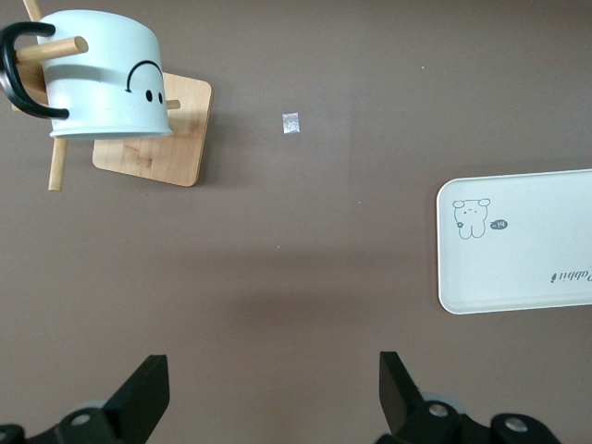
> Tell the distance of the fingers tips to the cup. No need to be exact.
235mm
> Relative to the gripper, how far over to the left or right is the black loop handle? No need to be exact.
176mm left
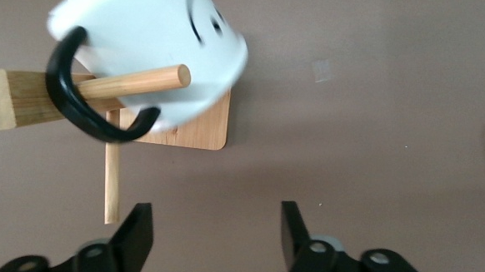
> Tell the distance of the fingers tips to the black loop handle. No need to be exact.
93mm
